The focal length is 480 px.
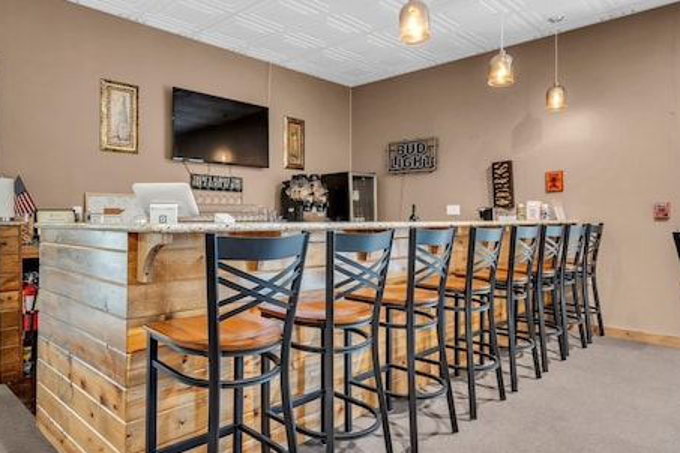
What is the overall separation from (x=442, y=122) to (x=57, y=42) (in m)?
4.23

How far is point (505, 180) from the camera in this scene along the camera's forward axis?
18.1 feet

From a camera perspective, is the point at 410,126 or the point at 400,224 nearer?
the point at 400,224

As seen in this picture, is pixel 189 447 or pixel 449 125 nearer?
pixel 189 447

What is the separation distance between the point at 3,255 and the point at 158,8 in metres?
2.59

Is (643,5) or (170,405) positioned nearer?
(170,405)

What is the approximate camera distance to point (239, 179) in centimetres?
566

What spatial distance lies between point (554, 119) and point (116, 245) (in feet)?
15.5

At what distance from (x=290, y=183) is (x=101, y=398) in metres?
4.44

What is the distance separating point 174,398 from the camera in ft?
6.10

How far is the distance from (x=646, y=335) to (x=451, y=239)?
10.7 ft

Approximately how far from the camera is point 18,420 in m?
2.52

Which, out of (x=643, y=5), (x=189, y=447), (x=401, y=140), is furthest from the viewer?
(x=401, y=140)

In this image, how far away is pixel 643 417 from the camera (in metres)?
2.81

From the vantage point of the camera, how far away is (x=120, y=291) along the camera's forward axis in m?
1.78

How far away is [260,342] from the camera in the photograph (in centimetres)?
158

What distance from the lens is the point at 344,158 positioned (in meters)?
6.99

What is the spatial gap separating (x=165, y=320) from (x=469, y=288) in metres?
1.67

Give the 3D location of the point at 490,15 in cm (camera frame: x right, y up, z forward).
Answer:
(140, 199, 476)

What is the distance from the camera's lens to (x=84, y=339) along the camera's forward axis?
200cm

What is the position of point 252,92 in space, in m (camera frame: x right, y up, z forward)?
(-1.06, 1.61, 5.78)

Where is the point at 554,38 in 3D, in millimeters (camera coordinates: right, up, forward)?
(2205, 1943, 5254)

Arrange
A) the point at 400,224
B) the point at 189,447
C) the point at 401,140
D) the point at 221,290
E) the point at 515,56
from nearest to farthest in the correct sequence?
the point at 189,447 < the point at 221,290 < the point at 400,224 < the point at 515,56 < the point at 401,140
